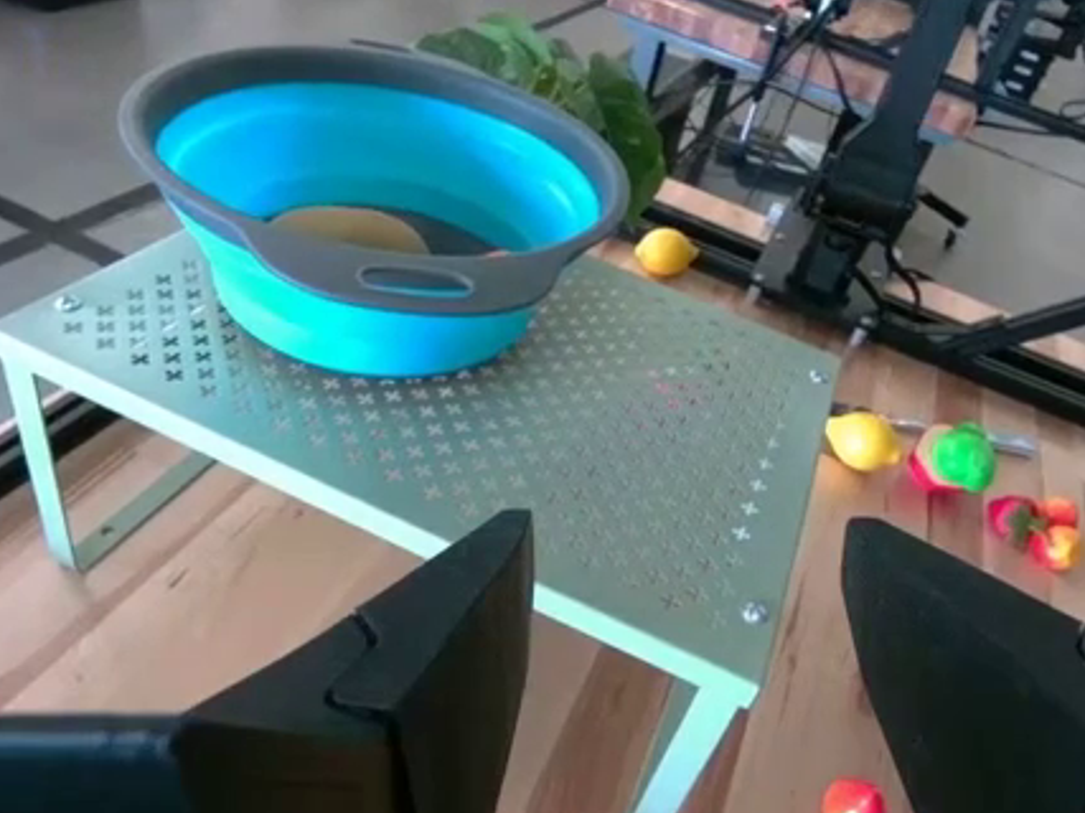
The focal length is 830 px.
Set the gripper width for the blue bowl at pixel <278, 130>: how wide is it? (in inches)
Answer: Around 6.5 inches, I'd say.
